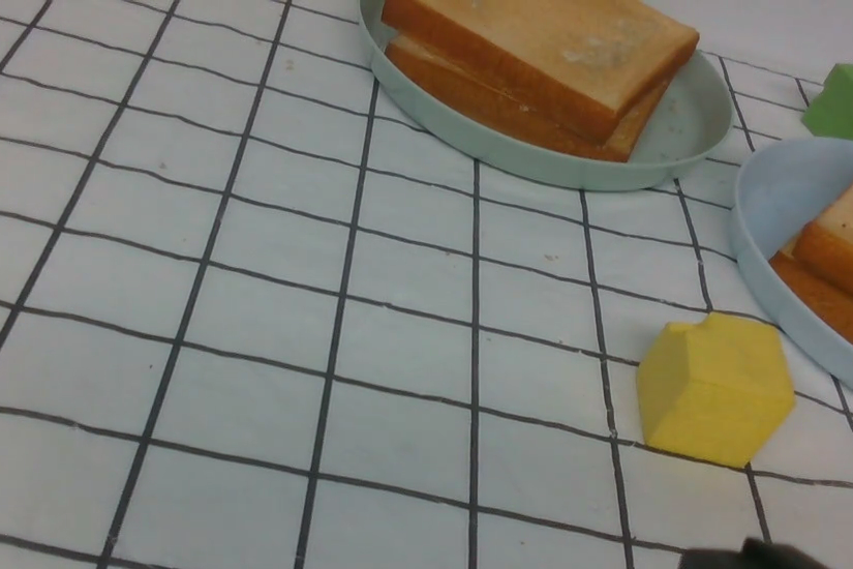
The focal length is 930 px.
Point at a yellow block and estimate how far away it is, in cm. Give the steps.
Position in the image: (714, 376)
Edge pixels: (638, 368), (793, 405)
Size in the image = √((793 - 638)² + (405 - 368)²) = 159 px
True size ≈ 5.6 cm
Distance = focal length × true size / size in the image = 930 × 5.6 / 159 = 32.8 cm
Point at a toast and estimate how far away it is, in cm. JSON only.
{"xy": [576, 55], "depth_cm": 42.4}
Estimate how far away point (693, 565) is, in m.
0.11
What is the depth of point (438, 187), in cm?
41.9
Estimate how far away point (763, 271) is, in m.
0.39
